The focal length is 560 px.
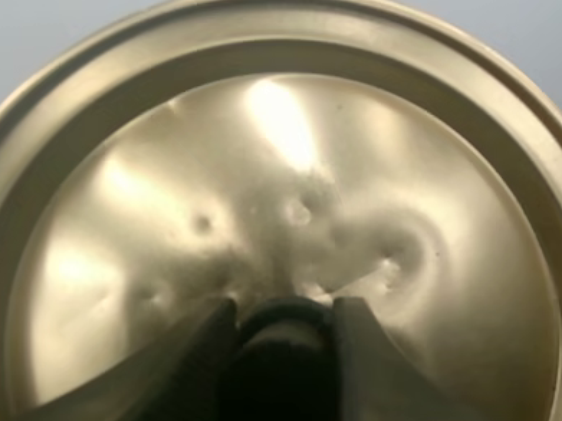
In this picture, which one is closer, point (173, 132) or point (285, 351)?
point (285, 351)

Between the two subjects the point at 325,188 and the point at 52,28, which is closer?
the point at 325,188

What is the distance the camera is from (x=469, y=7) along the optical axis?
487 millimetres

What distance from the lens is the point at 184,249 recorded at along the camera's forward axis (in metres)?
0.146

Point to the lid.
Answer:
(308, 170)

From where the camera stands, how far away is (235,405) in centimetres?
11.5

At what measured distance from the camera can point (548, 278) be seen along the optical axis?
0.135 metres

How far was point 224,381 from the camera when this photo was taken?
115 millimetres

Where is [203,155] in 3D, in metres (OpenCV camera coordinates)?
(-0.019, -0.014, 0.146)

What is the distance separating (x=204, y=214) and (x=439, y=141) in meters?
0.063

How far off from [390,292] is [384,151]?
36 millimetres

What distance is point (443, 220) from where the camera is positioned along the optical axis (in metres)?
0.139

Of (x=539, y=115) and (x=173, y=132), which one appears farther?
(x=173, y=132)

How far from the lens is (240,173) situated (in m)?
0.145

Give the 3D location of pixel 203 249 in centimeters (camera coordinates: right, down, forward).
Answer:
(-1.9, 1.0, 14.6)

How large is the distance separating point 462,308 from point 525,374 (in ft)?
0.075

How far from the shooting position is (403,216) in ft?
0.461
